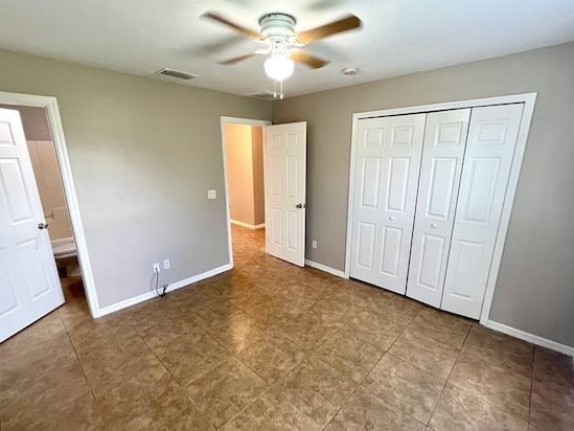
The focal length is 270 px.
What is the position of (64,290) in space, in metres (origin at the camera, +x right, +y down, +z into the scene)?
(-2.73, 0.93, 3.22)

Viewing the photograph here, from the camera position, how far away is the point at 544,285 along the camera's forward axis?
2.20 m

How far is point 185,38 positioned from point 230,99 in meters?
1.65

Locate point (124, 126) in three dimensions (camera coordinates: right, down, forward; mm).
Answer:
(-1589, -866, 2649)

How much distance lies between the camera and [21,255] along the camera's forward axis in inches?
97.4

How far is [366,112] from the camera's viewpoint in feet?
9.96

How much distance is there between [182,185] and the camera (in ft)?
10.4

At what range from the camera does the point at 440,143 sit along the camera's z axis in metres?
2.57

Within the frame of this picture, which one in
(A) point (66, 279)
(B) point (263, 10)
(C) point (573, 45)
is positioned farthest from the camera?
(A) point (66, 279)

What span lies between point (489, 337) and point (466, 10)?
2.53 metres

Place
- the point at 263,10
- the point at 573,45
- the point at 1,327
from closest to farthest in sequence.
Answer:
the point at 263,10
the point at 573,45
the point at 1,327

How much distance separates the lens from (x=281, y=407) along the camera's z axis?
5.54 ft

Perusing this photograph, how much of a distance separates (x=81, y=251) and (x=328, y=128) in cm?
301

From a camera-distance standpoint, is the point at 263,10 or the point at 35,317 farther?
the point at 35,317

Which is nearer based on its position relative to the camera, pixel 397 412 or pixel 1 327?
pixel 397 412

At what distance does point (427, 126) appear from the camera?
2634 mm

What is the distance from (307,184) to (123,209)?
2.25m

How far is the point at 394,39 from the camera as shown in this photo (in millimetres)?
1891

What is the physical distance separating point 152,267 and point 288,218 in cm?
190

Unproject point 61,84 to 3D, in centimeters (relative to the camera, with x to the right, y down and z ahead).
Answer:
(-188, -108, 226)

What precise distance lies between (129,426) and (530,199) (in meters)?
3.33

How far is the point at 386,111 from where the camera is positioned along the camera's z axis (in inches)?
113

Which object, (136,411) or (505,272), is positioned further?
(505,272)
